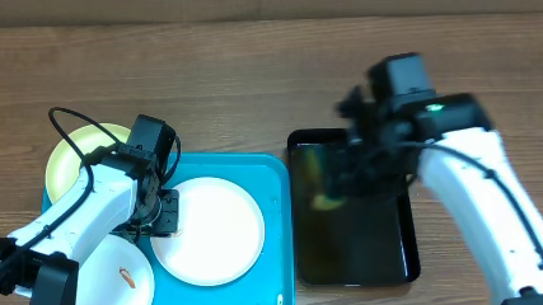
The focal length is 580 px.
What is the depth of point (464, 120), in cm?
55.5
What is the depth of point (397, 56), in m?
0.64
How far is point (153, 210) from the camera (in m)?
0.78
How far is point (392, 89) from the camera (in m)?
0.65
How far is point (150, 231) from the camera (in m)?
0.83
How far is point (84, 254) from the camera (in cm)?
56.0
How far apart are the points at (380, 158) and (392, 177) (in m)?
0.04
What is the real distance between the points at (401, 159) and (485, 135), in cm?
11.3
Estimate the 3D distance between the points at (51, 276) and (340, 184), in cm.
39.9
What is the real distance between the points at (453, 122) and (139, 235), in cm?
44.8
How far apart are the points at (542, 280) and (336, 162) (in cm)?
31.9
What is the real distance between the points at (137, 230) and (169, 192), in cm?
7.2
